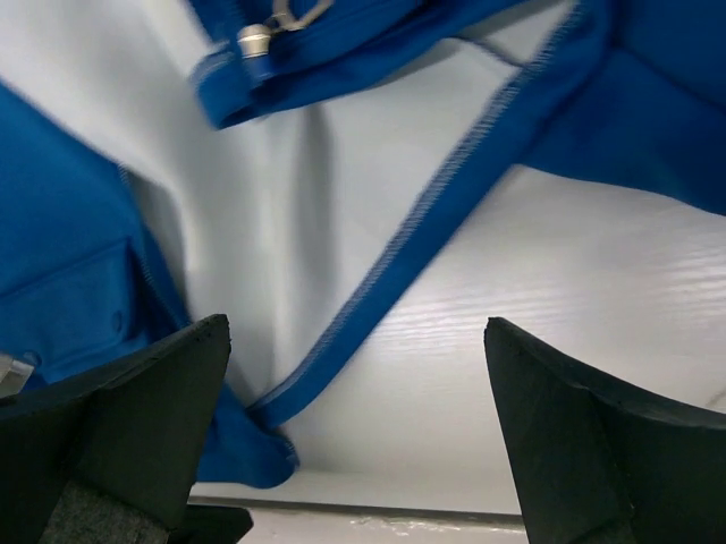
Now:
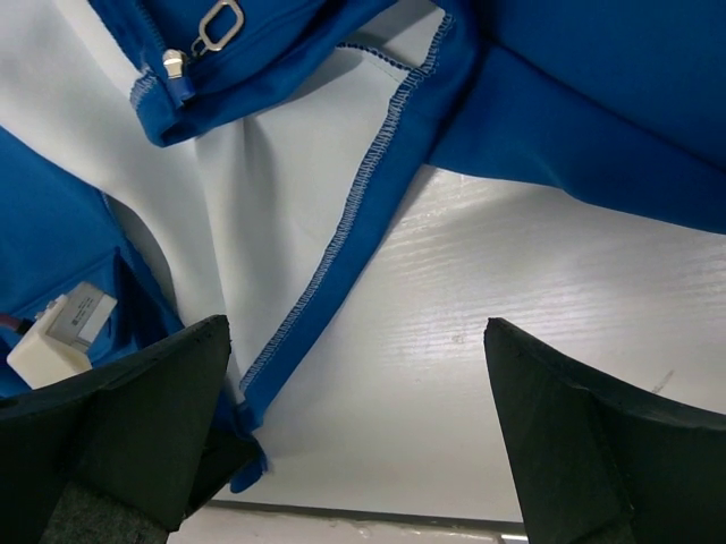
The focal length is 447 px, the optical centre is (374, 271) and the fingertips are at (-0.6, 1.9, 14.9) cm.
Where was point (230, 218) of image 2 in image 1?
[283, 210]
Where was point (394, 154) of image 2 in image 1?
[485, 152]
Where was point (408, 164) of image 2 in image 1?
[498, 163]
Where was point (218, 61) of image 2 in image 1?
[298, 41]
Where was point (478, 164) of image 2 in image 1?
[577, 167]
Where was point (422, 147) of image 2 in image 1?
[518, 147]
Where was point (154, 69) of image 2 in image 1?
[232, 44]
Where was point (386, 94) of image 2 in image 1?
[483, 90]
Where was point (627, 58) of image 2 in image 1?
out of view
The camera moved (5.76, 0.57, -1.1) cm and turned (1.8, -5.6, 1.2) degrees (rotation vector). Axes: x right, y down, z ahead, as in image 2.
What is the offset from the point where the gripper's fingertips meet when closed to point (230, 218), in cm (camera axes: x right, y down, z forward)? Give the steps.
Match in image 1: (283, 210)
Lens distortion: small
With the camera's turn undone = (283, 210) rotated by (-1.8, 5.6, -1.2) degrees = (327, 226)
Shift in x = 327 − 230 = 97 px
Pixels from centre = 327 − 374 = -47 px
Depth = (focal length × move right − pixels from centre × move ahead) / shift = (447 × 5.76 − (-47) × (-1.1)) / 97 = (2574.72 − 51.7) / 97 = 2523.02 / 97 = 26.0 cm
Right of the camera = (x − centre x) × depth / focal length = (230 − 374) × 26.0 / 447 = -8.4 cm
Down from the camera = (y − centre y) × depth / focal length = (218 − 271) × 26.0 / 447 = -3.1 cm
From the fingertips = (right, down, depth) − fingertips = (-8.4, -3.1, 26.0) − (-0.6, 1.9, 14.9) = (-7.8, -5.0, 11.1) cm
Between the fingers? no
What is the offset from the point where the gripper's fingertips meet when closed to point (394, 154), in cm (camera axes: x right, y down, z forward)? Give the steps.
Match in image 1: (485, 152)
Lens distortion: small
With the camera's turn undone = (485, 152) rotated by (-1.8, 5.6, -1.2) degrees = (529, 161)
Shift in x = 529 − 394 = 135 px
Pixels from centre = 529 − 374 = 155 px
Depth = (focal length × move right − pixels from centre × move ahead) / shift = (447 × 5.76 − 155 × (-1.1)) / 135 = (2574.72 − (-170.5)) / 135 = 2745.22 / 135 = 20.3 cm
Right of the camera = (x − centre x) × depth / focal length = (394 − 374) × 20.3 / 447 = 0.9 cm
Down from the camera = (y − centre y) × depth / focal length = (154 − 271) × 20.3 / 447 = -5.3 cm
From the fingertips = (right, down, depth) − fingertips = (0.9, -5.3, 20.3) − (-0.6, 1.9, 14.9) = (1.5, -7.2, 5.4) cm
Between the fingers? no
